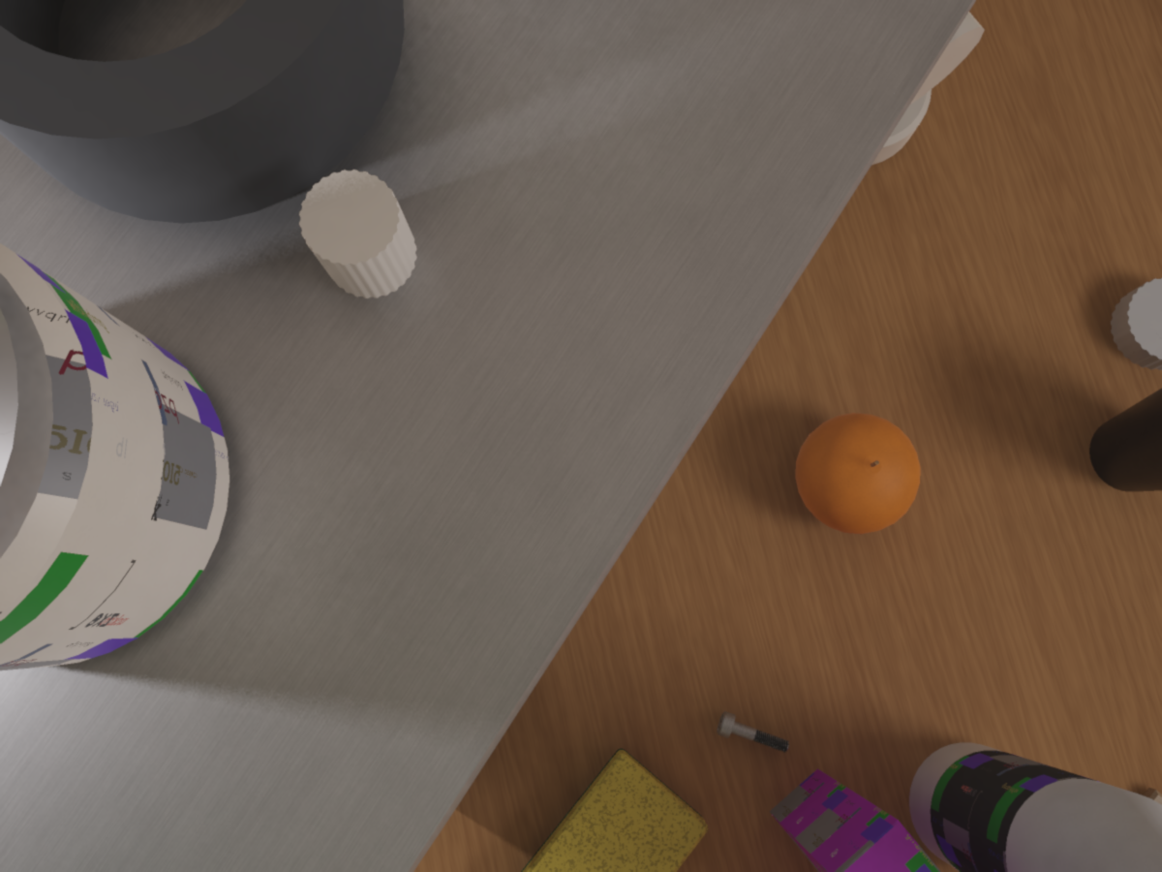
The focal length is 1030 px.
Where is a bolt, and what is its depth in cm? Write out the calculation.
Pixel: (749, 732)
Edges: (718, 722), (788, 745)
Apparent size = √((788 − 718)² + (745 − 722)²) = 74 px
Physical size ≈ 4.7 cm
Depth = focal length × physical size / apparent size = 1030 × 4.7 / 74 = 65.4 cm
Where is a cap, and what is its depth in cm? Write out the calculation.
Pixel: (358, 233)
Edges: (329, 177), (387, 294)
Apparent size = √((387 − 329)² + (294 − 177)²) = 131 px
Physical size ≈ 3.2 cm
Depth = focal length × physical size / apparent size = 1030 × 3.2 / 131 = 25.2 cm
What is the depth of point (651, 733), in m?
0.654
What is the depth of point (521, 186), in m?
0.271
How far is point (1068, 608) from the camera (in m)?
0.667
